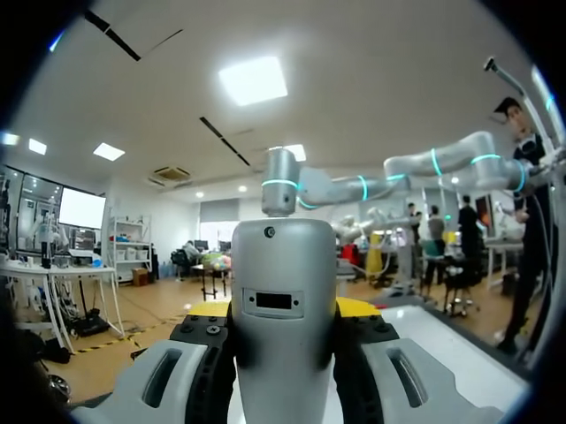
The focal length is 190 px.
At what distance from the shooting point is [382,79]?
143.9 cm

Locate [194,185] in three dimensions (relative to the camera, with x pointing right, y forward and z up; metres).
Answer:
(-2.373, 4.306, 0.834)

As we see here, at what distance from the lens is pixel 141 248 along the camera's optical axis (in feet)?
11.91

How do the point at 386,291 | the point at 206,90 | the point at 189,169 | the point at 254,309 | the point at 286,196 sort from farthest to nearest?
the point at 189,169
the point at 386,291
the point at 206,90
the point at 286,196
the point at 254,309

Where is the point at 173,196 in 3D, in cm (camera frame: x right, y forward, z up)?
(-331.7, 473.4, 64.7)

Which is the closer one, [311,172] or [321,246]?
[321,246]

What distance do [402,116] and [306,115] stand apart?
1414 millimetres

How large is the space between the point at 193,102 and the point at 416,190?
5.20 meters

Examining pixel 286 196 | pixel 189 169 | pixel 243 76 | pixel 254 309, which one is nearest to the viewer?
pixel 254 309

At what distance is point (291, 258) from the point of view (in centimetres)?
7.2

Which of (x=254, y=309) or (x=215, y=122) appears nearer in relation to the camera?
(x=254, y=309)

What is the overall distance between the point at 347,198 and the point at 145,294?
12.271ft

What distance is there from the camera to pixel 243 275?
7.5 centimetres

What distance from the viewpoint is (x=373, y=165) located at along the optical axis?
12.166 ft

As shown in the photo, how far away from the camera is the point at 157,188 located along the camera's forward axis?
4245mm

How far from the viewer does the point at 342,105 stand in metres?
2.01

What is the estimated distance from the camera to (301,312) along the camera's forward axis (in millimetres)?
69

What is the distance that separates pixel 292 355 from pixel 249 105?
2464 millimetres

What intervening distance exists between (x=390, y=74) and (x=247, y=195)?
182.49 inches

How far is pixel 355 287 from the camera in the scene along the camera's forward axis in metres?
3.43

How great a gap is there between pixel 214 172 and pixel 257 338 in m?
4.29

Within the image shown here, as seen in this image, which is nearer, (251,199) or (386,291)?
(386,291)

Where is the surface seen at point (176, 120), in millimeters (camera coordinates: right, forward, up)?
(-1526, 1987, 1352)
